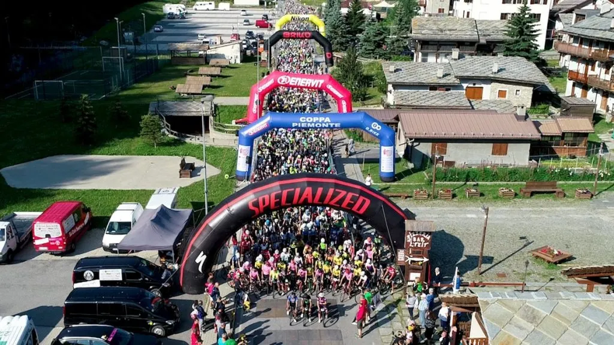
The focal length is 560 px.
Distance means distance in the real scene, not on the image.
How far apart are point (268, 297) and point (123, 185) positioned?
54.4 feet

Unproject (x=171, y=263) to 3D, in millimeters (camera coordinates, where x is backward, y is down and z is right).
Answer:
(-24516, 3996, -5909)

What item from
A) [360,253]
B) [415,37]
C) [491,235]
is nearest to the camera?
[360,253]

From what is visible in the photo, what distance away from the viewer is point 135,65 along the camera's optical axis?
66.3 meters

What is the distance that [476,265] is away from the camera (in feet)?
82.4

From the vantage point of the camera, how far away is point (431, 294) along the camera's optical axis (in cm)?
1986

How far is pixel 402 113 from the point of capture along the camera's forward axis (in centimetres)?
3934

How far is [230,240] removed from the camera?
26031 mm

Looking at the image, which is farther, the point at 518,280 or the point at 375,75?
the point at 375,75

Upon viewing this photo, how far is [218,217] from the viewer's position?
2142 centimetres

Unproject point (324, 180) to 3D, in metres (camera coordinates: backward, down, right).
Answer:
(-21.17, 0.31, 0.67)

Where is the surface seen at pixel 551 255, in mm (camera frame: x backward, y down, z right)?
(-25312, 3747, 11025)

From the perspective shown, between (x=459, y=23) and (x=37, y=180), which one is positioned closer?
(x=37, y=180)

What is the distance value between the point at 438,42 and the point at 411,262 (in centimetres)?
4656

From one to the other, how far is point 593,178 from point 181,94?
38906 millimetres

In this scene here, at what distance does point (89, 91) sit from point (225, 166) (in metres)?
26.0

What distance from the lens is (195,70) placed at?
2753 inches

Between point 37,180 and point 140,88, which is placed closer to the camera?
point 37,180

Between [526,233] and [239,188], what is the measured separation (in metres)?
16.1

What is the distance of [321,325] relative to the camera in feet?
66.5

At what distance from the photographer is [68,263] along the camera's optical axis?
25344mm

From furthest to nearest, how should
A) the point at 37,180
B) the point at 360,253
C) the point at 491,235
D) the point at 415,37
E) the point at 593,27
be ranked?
1. the point at 415,37
2. the point at 593,27
3. the point at 37,180
4. the point at 491,235
5. the point at 360,253

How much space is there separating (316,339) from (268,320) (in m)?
2.09
